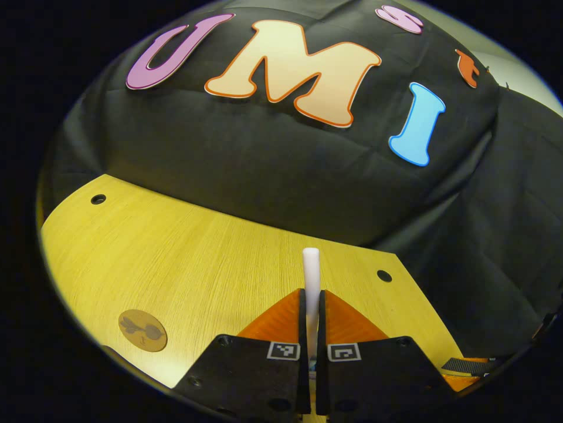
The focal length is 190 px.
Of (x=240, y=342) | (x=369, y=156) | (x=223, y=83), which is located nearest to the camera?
(x=240, y=342)

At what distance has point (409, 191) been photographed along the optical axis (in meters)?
0.516

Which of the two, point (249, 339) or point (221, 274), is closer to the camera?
point (249, 339)

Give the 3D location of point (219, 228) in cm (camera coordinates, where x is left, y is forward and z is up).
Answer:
(16.4, 46.9, -5.0)

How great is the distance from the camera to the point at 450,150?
42.2 centimetres

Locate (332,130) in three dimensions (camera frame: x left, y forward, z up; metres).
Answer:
(-0.116, 0.406, 0.225)

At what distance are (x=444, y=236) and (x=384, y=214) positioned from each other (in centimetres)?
30.2

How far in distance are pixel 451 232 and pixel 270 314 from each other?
0.781 meters

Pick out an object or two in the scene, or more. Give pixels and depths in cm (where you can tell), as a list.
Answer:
- white toothbrush (310, 267): 12.8 cm
- coaster (142, 330)

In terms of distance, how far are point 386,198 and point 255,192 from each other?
405 millimetres

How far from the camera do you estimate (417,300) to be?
0.404 meters

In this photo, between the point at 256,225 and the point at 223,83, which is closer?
the point at 223,83

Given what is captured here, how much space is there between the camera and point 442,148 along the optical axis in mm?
421

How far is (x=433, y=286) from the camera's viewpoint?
0.559m

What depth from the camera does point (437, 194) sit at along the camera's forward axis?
512 millimetres

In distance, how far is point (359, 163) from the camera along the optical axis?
45.7cm

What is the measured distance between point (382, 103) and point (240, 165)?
409mm

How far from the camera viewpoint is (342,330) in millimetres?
79
